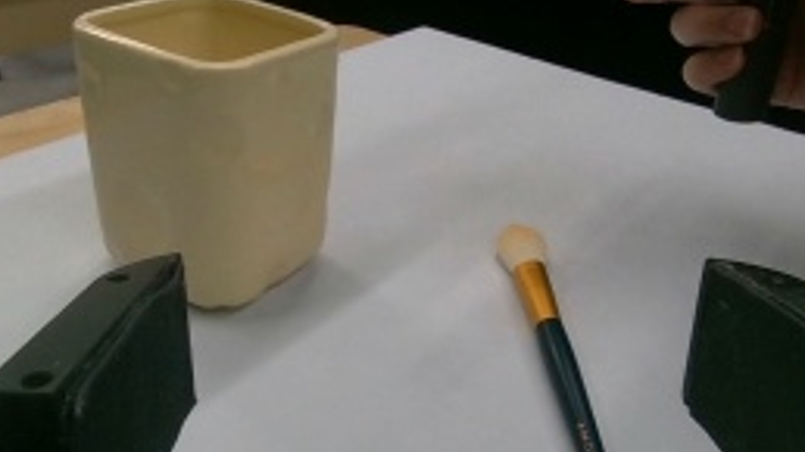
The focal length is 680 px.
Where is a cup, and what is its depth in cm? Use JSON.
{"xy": [216, 179], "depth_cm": 25.1}
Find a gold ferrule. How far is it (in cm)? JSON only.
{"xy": [528, 272], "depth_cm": 32.6}
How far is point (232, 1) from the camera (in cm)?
30.1
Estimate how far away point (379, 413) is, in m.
0.260
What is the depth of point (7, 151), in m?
0.442
